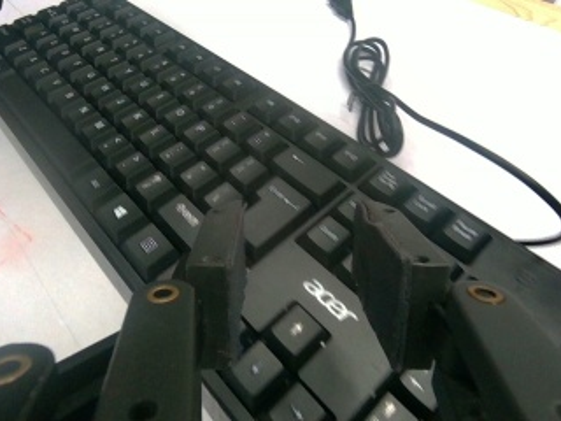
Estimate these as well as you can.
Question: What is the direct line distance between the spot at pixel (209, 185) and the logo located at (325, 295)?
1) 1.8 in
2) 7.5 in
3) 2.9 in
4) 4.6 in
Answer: 3)

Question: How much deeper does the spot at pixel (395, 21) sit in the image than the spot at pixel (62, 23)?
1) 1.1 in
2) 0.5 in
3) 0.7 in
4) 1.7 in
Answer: 4)

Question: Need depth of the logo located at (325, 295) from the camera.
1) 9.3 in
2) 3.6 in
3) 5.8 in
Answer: 3)

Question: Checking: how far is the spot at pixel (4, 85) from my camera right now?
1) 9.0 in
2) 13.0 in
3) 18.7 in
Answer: 1)

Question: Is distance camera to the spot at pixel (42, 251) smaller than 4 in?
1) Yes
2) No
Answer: 2)

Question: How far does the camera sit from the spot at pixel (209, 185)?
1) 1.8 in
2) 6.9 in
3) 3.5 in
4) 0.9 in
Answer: 2)

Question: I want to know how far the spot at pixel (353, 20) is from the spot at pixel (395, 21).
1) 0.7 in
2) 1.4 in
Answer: 2)

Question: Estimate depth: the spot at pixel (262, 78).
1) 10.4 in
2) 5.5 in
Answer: 1)

